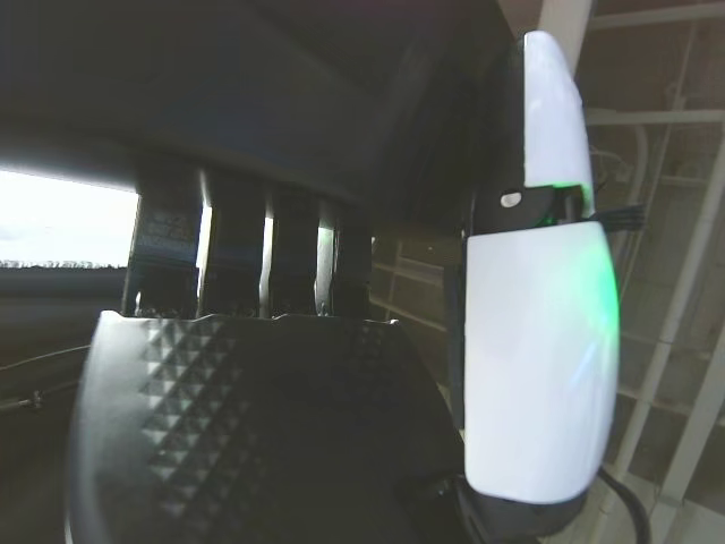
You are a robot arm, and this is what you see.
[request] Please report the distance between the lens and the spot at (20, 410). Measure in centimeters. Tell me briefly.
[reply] Looking through the camera, the spot at (20, 410) is about 47.1 cm away.
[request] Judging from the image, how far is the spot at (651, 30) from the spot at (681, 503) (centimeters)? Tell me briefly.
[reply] From the spot at (651, 30) to the spot at (681, 503) it is 243.5 cm.
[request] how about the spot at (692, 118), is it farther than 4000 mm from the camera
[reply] no
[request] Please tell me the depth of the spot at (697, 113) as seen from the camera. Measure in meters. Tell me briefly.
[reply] In this image, the depth of the spot at (697, 113) is roughly 1.733 m.
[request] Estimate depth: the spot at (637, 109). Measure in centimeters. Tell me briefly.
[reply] Relative to the camera, the spot at (637, 109) sits at a depth of 189.9 cm.
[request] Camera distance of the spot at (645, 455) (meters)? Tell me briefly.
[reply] In camera coordinates, the spot at (645, 455) has a depth of 1.946 m.
